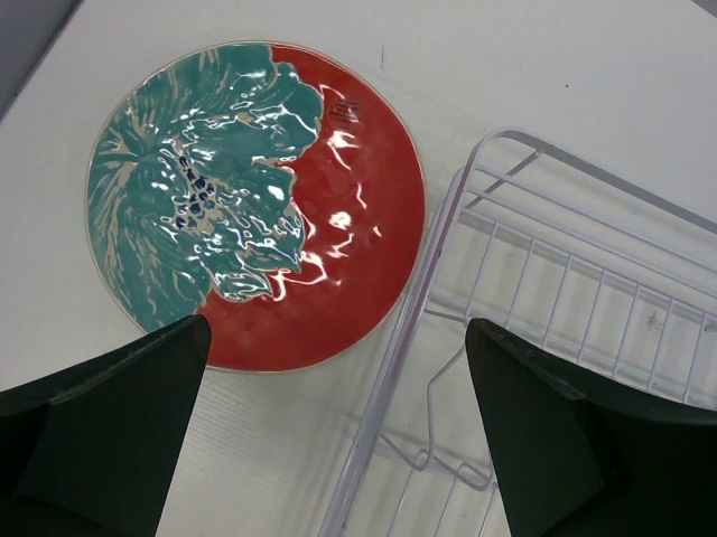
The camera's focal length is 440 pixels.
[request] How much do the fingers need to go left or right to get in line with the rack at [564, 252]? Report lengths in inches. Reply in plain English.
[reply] Looks like 6.5 inches to the right.
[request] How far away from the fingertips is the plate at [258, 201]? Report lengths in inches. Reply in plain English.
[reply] Something like 6.6 inches.
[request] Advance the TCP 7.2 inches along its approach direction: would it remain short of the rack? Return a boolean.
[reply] false
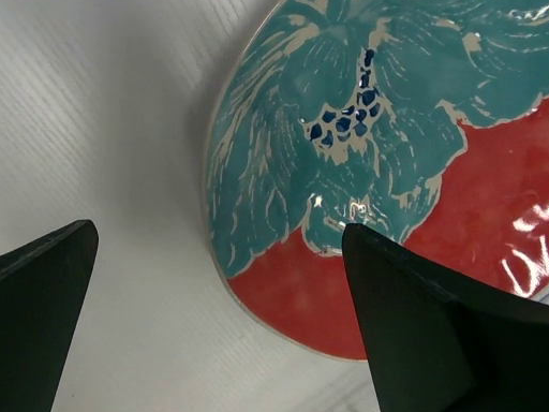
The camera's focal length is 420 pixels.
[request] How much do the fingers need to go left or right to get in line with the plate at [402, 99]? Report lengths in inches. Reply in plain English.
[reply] Looks like 3.3 inches to the right.
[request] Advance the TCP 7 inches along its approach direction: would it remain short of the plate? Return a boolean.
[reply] false
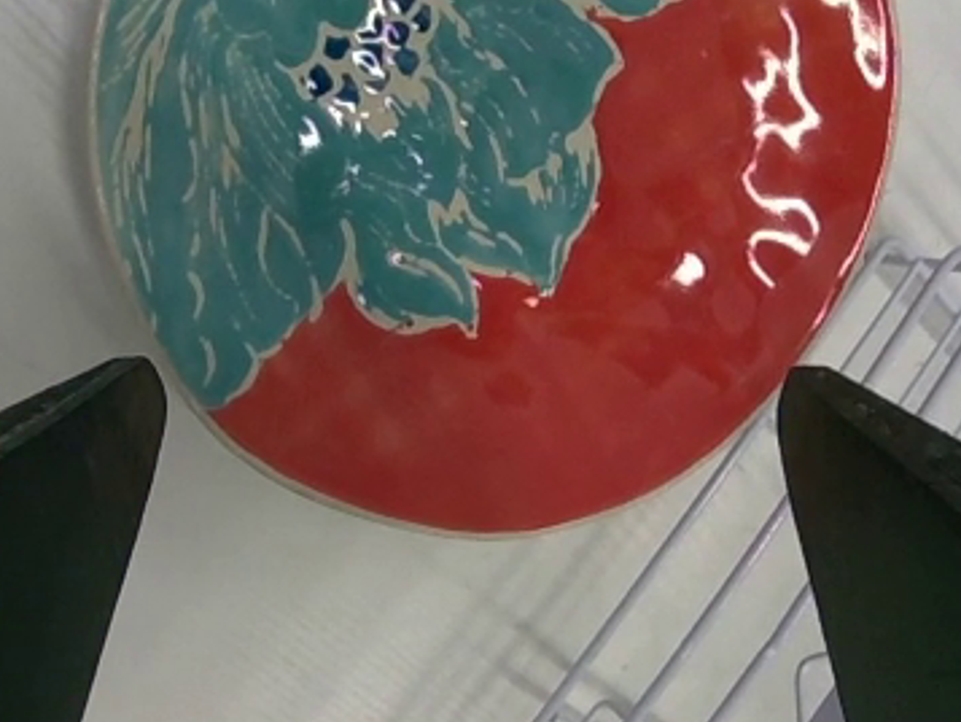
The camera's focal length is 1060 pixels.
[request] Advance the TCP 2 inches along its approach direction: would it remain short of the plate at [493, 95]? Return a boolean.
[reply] true
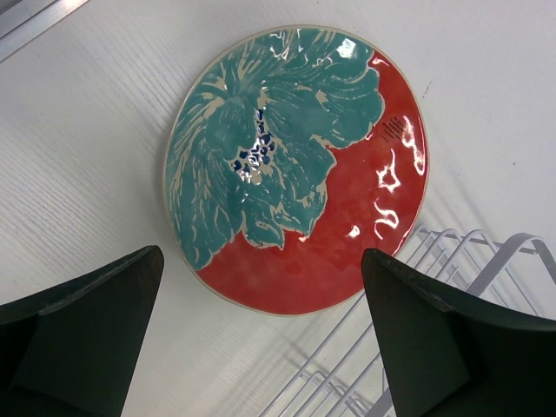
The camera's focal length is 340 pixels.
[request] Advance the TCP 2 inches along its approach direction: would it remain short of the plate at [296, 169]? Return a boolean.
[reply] true
